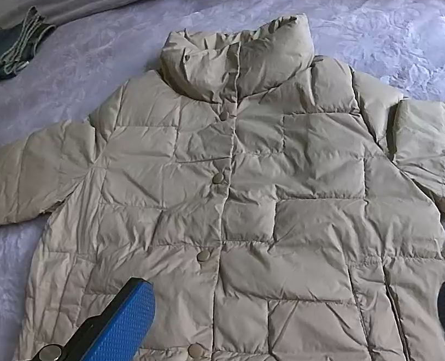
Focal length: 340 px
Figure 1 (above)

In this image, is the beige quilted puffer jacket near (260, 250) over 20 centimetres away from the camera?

yes

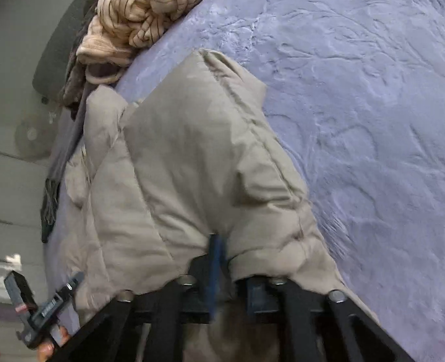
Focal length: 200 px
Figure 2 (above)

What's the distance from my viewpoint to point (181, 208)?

Its depth is about 11.8 centimetres.

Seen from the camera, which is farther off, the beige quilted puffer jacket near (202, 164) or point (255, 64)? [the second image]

The more distant is point (255, 64).

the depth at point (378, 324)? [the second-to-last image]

Somewhere near 30.0 centimetres.

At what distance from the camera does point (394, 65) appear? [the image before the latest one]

46.9 centimetres.

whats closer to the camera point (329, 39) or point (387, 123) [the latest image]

Point (387, 123) is closer to the camera.

